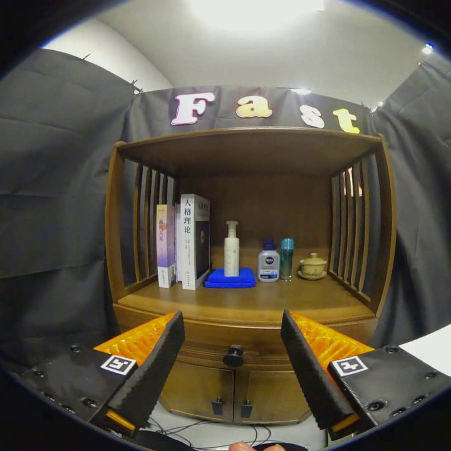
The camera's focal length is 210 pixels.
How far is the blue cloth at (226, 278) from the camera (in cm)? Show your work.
True span ≈ 12.7 cm
Endpoints: (206, 279), (254, 277)
Span in pixels = √((254 - 206)² + (279 - 277)²) = 48 px
Depth = focal length · true span / span in pixels = 210 · 12.7 / 48 = 55.6 cm
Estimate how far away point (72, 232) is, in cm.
72.1
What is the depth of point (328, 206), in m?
0.631
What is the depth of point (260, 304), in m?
0.415
